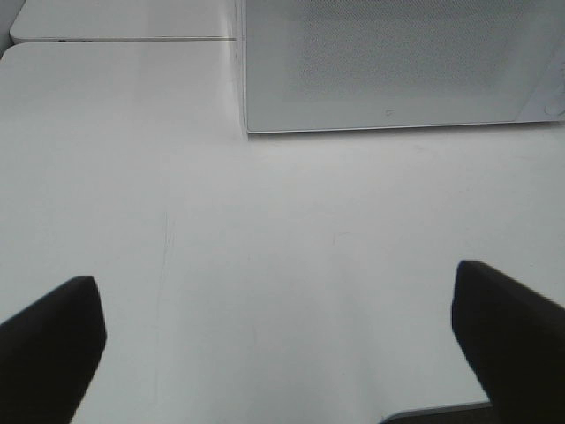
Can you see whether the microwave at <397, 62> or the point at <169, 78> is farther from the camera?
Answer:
point at <169, 78>
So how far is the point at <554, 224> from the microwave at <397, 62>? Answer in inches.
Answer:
9.4
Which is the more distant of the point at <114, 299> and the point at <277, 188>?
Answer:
point at <277, 188>
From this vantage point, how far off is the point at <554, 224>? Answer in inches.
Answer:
18.2
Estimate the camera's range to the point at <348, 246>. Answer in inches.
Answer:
17.2
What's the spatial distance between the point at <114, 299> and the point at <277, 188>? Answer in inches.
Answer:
7.9
